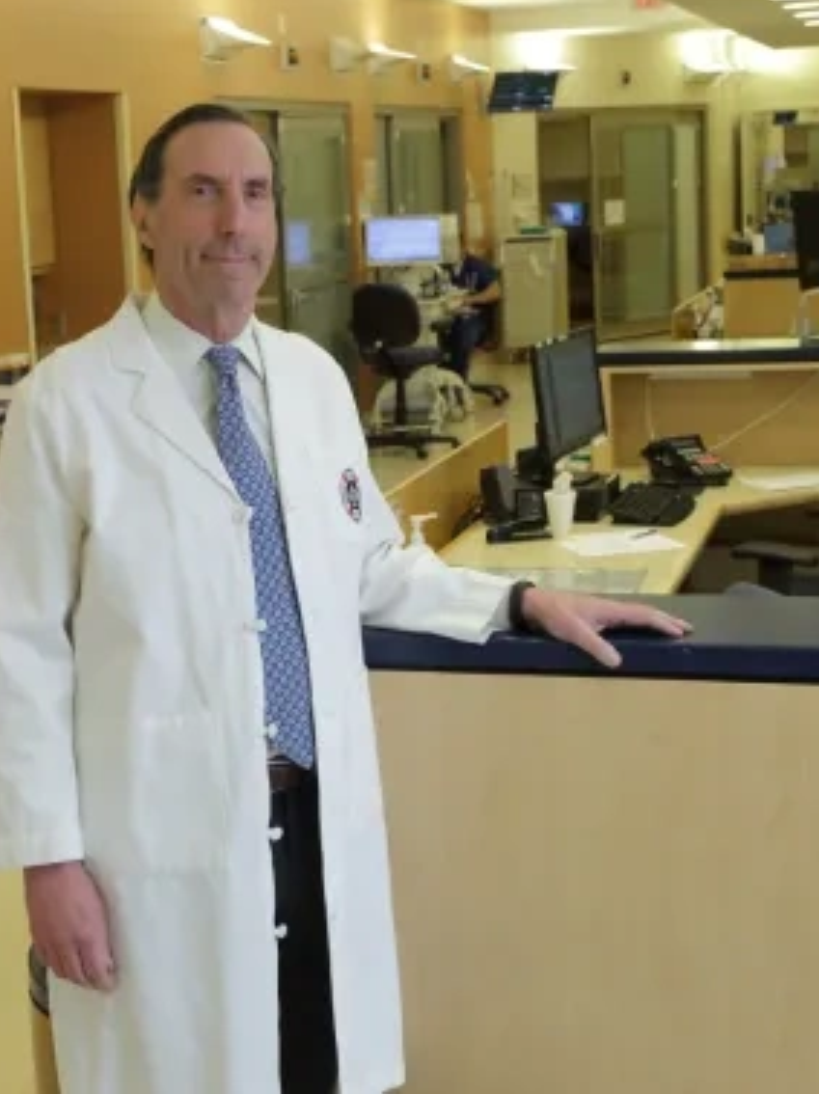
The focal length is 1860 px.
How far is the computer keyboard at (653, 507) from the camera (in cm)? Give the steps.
Opposite edges: (612, 502), (694, 507)
True size across the view ~ 22.7 cm
Apparent size = sqrt((694 - 612)**2 + (507 - 502)**2) = 82 px
Distance = focal length * true size / apparent size = 1860 * 22.7 / 82 = 514.9 cm
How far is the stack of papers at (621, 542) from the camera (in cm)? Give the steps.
Opposite edges: (561, 547), (673, 538)
True size across the view ~ 28.9 cm
Apparent size = sqrt((673 - 561)**2 + (547 - 538)**2) = 112 px
Distance = focal length * true size / apparent size = 1860 * 28.9 / 112 = 479.9 cm
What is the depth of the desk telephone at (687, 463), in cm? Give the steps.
Opposite edges: (647, 468), (732, 468)
True size across the view ~ 25.2 cm
Apparent size = 732 - 647 = 85 px
Distance = focal length * true size / apparent size = 1860 * 25.2 / 85 = 551.4 cm
